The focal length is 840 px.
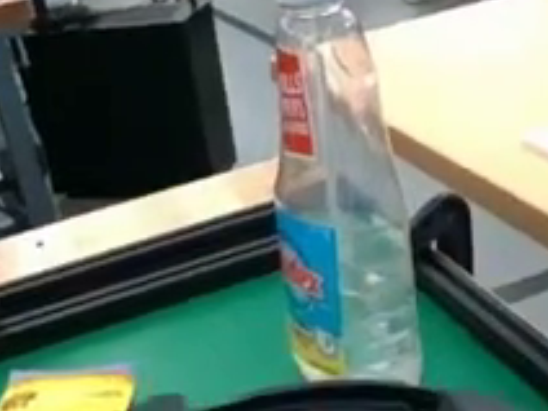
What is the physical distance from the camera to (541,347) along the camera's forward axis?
0.455 metres

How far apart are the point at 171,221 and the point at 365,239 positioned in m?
0.299

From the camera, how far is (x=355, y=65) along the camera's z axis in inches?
15.40

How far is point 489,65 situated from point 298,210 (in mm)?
507

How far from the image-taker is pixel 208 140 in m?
2.693

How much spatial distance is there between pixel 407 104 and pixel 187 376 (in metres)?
0.383

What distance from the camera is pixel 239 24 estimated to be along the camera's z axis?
14.705 feet

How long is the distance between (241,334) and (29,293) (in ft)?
0.518

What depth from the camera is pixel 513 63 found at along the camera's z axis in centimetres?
84.1

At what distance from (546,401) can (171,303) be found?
10.06 inches

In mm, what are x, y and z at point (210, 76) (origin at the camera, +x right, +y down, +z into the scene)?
(-204, -399, 2711)

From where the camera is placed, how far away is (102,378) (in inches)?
19.69

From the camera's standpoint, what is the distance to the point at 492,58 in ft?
2.841

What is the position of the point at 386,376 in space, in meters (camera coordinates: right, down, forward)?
(0.056, 0.086, 0.419)

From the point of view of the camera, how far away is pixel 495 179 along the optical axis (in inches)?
24.49

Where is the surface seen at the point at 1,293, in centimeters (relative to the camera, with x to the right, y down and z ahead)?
(-19.2, 6.2, 58.1)

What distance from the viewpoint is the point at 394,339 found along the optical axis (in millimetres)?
415
